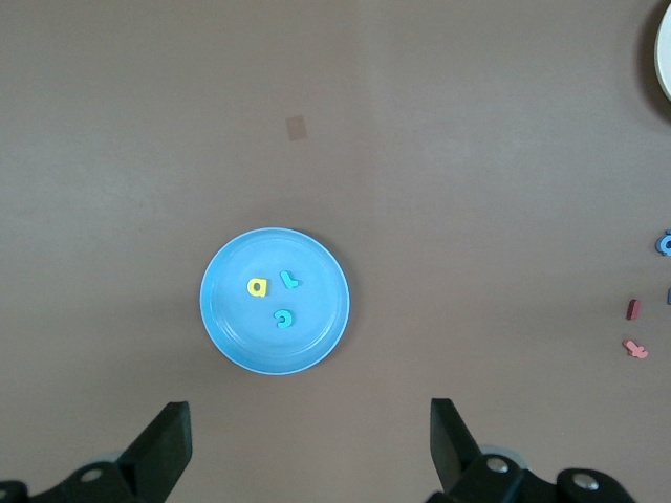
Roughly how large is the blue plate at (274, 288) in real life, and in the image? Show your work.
Real size ~ 19.8 cm
Edges: (200, 301), (349, 301)
Size in the image = 349 - 200 = 149 px
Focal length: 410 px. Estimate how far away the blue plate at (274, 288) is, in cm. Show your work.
Distance from the camera = focal length * real size / size in the image = 410 * 19.8 / 149 = 54.5 cm
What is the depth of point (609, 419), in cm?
57.4
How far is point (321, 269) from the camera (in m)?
0.548
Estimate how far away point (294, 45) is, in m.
0.523
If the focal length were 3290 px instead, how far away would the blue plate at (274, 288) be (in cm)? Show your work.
Distance from the camera = focal length * real size / size in the image = 3290 * 19.8 / 149 = 437.2 cm
